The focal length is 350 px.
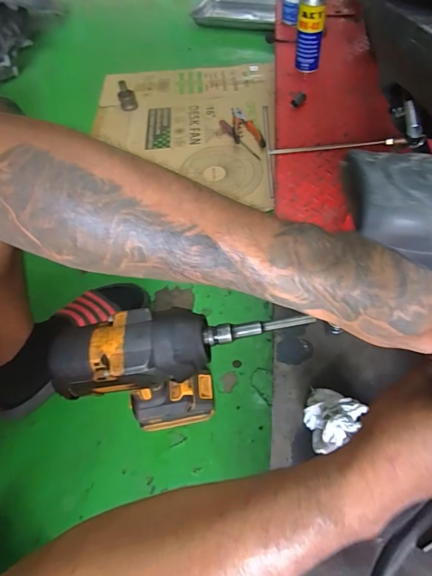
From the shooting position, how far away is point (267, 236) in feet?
0.70

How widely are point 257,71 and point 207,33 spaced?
1.347 feet

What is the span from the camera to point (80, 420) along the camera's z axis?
24.84 inches

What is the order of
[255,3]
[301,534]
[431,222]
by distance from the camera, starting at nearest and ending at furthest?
[431,222], [301,534], [255,3]

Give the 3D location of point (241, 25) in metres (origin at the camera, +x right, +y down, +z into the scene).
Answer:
(0.102, -1.051, 1.237)

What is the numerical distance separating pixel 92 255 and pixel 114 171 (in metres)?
0.06

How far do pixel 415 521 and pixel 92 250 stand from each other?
355 mm

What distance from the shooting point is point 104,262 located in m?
0.24

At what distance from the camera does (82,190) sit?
0.22 m

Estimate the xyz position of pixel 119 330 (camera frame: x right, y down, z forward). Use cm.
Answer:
(-9.5, 3.6, 38.9)

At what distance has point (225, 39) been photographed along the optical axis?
1280mm

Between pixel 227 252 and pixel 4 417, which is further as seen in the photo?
pixel 4 417

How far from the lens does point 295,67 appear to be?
32.54 inches

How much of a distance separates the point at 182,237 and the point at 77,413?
509mm

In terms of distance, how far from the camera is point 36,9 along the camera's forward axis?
1.25 meters

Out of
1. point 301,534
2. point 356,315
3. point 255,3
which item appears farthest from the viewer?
point 255,3

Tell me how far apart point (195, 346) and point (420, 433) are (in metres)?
0.22

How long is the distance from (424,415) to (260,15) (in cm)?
172.3

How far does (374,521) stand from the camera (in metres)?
0.24

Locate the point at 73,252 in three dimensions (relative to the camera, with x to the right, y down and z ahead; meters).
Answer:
(-0.089, -0.028, 0.241)

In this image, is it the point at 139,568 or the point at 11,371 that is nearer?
the point at 139,568

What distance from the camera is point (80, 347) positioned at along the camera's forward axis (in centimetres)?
38.9

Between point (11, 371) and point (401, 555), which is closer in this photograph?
point (401, 555)
